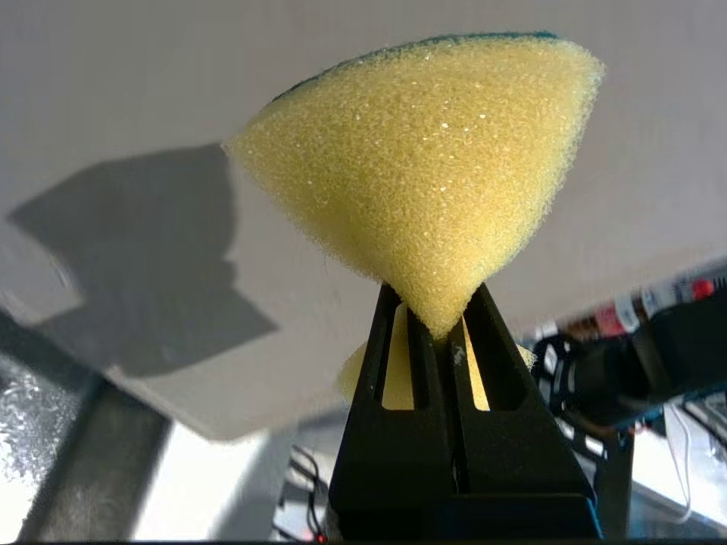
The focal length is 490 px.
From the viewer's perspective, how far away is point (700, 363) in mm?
431

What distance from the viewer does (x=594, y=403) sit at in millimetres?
521

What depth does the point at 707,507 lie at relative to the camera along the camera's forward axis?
3.257 ft

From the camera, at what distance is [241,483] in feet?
1.212

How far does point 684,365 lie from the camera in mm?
441

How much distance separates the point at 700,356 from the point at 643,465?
503 mm

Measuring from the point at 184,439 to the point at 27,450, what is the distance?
0.209 metres

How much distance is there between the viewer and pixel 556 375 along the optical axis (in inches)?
22.76

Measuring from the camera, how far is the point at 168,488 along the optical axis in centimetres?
33.6

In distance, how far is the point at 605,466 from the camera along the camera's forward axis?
545mm

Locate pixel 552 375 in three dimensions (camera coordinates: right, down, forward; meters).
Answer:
(0.230, 0.124, 0.580)

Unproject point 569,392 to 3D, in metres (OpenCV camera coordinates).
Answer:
(0.240, 0.139, 0.555)

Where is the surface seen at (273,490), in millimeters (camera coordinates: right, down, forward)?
(-70, 172, 388)

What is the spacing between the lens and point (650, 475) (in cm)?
83.2
